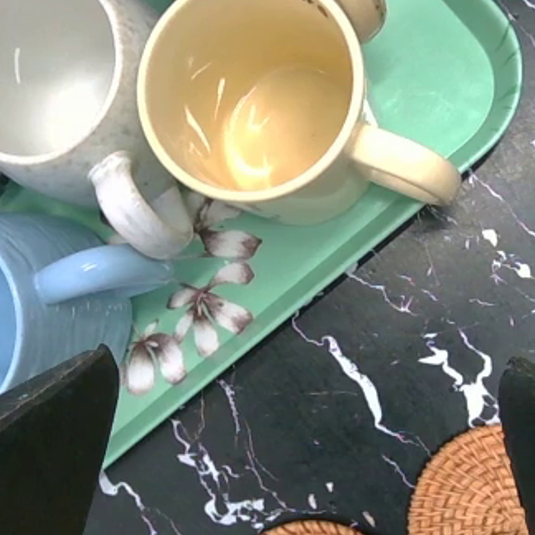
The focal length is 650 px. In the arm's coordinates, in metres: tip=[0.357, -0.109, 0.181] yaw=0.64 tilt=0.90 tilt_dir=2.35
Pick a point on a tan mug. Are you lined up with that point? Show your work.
Tan mug: at (251, 85)
Going straight down, the gripper lands at: (366, 333)
Error right in the image ≈ -0.052 m
Error up in the image ≈ 0.116 m
Image right, in the arm's axes = (cos(yaw), sin(yaw)) = (cos(0.64), sin(0.64)) = (0.802, 0.597)
Image up, in the arm's axes = (-sin(yaw), cos(yaw)) = (-0.597, 0.802)
Move = error right × image right + error up × image up = -0.052 × (0.802, 0.597) + 0.116 × (-0.597, 0.802) = (-0.111, 0.062) m
Target = tip + move = (0.357, -0.109) + (-0.111, 0.062) = (0.246, -0.047) m
Distance to move = √((-0.111)² + 0.062²) = 0.127 m
Lined up (within 0.02 m)? 0.127 ≥ 0.02, so no
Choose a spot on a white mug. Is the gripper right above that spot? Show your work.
White mug: at (43, 48)
Going straight down, the gripper lands at: (366, 333)
Error right in the image ≈ -0.135 m
Error up in the image ≈ 0.125 m
Image right, in the arm's axes = (cos(yaw), sin(yaw)) = (cos(0.64), sin(0.64)) = (0.802, 0.597)
Image up, in the arm's axes = (-sin(yaw), cos(yaw)) = (-0.597, 0.802)
Move = error right × image right + error up × image up = -0.135 × (0.802, 0.597) + 0.125 × (-0.597, 0.802) = (-0.183, 0.020) m
Target = tip + move = (0.357, -0.109) + (-0.183, 0.020) = (0.174, -0.089) m
Distance to move = √((-0.183)² + 0.020²) = 0.184 m
Lined up (within 0.02 m)? 0.184 ≥ 0.02, so no
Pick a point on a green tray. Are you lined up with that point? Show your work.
Green tray: at (446, 56)
Going straight down, the gripper lands at: (366, 333)
Error right in the image ≈ 0.038 m
Error up in the image ≈ 0.130 m
Image right, in the arm's axes = (cos(yaw), sin(yaw)) = (cos(0.64), sin(0.64)) = (0.802, 0.597)
Image up, in the arm's axes = (-sin(yaw), cos(yaw)) = (-0.597, 0.802)
Move = error right × image right + error up × image up = 0.038 × (0.802, 0.597) + 0.130 × (-0.597, 0.802) = (-0.047, 0.127) m
Target = tip + move = (0.357, -0.109) + (-0.047, 0.127) = (0.310, 0.018) m
Distance to move = √((-0.047)² + 0.127²) = 0.135 m
Lined up (within 0.02 m)? 0.135 ≥ 0.02, so no
